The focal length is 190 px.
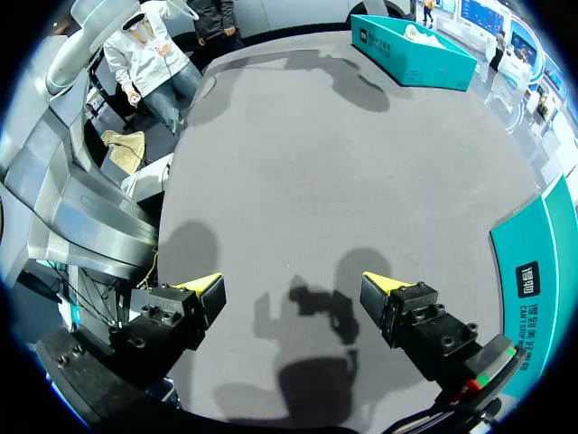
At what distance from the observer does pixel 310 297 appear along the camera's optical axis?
230 mm

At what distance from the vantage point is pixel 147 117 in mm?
2169

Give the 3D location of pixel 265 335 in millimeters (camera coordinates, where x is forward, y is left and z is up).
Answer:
(216, 38, -173)

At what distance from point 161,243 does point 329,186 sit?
0.330 meters

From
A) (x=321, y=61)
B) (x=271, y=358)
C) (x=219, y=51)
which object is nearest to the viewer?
(x=271, y=358)

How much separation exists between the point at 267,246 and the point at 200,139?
0.316 m

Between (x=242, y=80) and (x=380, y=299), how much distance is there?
64.3cm

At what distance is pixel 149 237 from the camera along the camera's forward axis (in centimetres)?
54.8

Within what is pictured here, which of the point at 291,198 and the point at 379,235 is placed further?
the point at 291,198

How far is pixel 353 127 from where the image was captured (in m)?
0.331

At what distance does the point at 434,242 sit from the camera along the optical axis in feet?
0.727

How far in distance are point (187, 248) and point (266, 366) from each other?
0.230 m

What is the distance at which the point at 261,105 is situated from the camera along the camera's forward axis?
1.343ft

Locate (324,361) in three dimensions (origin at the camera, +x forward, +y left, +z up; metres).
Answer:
(0.188, -0.041, -0.199)

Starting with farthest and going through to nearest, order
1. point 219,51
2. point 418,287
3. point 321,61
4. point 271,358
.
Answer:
point 219,51 → point 321,61 → point 271,358 → point 418,287

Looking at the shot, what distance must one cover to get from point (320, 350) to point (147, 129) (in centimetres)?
301.7

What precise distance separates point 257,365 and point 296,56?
821 millimetres

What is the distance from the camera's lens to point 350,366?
178 mm

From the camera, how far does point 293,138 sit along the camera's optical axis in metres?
0.343

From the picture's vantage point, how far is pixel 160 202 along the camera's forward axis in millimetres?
703

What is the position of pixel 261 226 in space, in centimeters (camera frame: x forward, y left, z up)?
(28.3, 4.7, -2.7)

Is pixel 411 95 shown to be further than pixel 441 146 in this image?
Yes

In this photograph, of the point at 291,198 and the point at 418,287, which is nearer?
the point at 418,287
